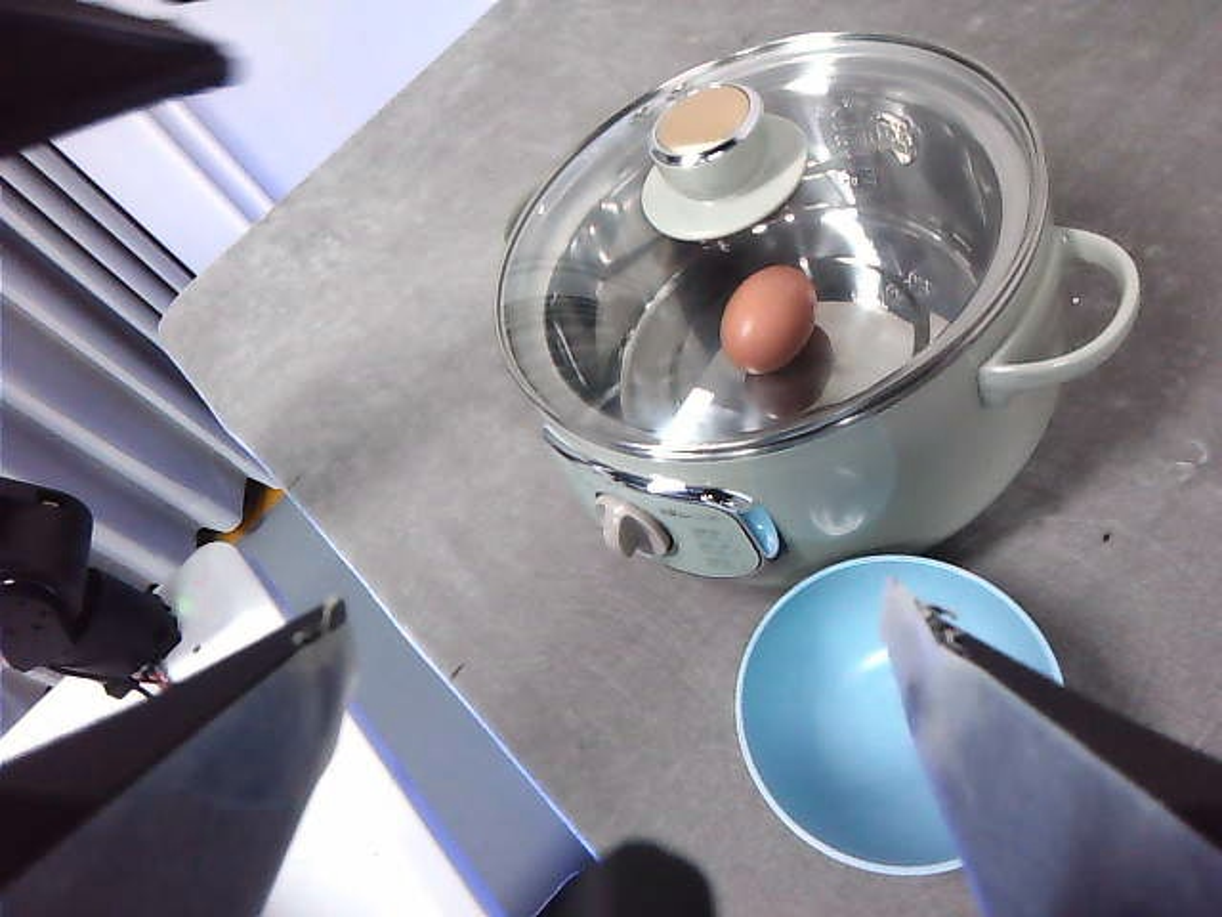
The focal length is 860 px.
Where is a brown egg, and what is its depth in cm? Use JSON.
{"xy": [768, 318], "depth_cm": 40.8}
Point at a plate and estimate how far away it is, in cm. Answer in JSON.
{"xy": [860, 734], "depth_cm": 36.5}
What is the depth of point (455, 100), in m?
0.814
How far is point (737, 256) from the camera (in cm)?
47.9
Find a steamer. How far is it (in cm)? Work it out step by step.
Location: (860, 461)
Opposite edges: (567, 476), (1042, 141)
Size in the image = √((1042 − 567)² + (476 − 141)²) = 581 px
True size ≈ 23.3 cm
Distance from the camera = focal length × true size / size in the image = 860 × 23.3 / 581 = 34.5 cm
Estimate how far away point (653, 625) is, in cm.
44.3
